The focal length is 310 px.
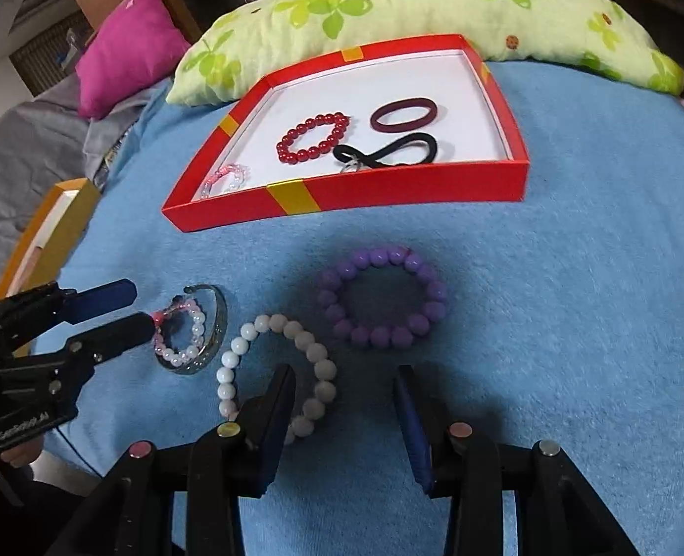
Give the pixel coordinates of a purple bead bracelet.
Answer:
(380, 337)

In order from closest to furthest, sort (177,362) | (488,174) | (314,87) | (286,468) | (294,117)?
(286,468) < (488,174) < (177,362) < (294,117) < (314,87)

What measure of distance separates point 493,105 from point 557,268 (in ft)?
0.472

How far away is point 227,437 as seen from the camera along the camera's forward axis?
2.83 inches

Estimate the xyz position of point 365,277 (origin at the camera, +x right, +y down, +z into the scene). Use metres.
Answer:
(0.012, 0.000, 0.155)

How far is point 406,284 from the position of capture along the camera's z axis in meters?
0.146

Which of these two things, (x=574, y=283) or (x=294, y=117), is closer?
(x=574, y=283)

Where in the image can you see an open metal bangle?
(223, 315)

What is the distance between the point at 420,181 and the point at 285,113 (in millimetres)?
217

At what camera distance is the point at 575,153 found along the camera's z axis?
6.30 inches

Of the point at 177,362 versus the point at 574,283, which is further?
the point at 177,362

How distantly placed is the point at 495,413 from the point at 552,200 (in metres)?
0.127

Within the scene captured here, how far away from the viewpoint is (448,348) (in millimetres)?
123

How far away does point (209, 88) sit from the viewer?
0.376 m

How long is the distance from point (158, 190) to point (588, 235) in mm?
421

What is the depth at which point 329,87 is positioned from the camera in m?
0.300

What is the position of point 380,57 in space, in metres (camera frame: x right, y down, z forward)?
(0.047, -0.275, 0.303)

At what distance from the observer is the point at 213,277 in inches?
7.63

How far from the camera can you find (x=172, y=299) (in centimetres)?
19.5
